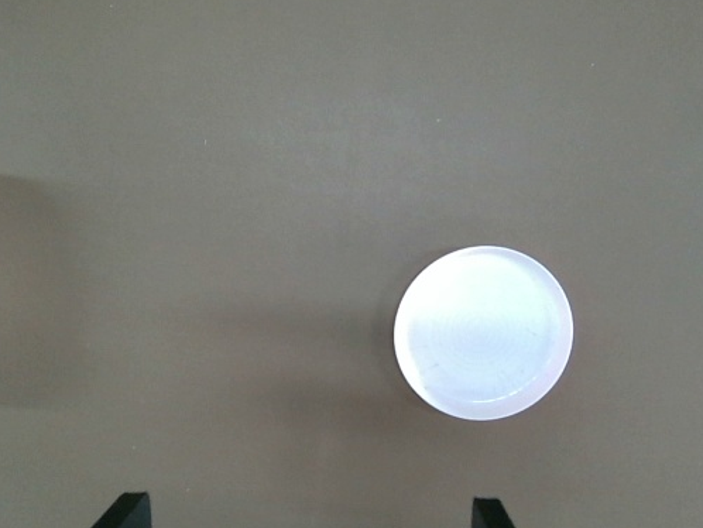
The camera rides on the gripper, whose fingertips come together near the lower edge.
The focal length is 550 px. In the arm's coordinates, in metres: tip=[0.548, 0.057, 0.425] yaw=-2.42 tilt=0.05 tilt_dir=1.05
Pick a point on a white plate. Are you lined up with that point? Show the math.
White plate: pixel (482, 336)
Spot straight below the gripper: (359, 313)
Error right in the picture: about 0.129 m
Error up in the picture: about -0.024 m
Picture right, in the arm's axes = (cos(yaw), sin(yaw)) = (cos(-2.42), sin(-2.42)) = (-0.751, -0.661)
Picture up, in the arm's axes = (-sin(yaw), cos(yaw)) = (0.661, -0.751)
Move = error right * picture right + error up * picture up = 0.129 * (-0.751, -0.661) + (-0.024) * (0.661, -0.751) = (-0.113, -0.067) m
New position = tip + move = (0.548, 0.057) + (-0.113, -0.067) = (0.435, -0.010) m
Length of the move = sqrt((-0.113)^2 + (-0.067)^2) = 0.131 m
Lined up (within 0.02 m)? 0.131 >= 0.02, so no
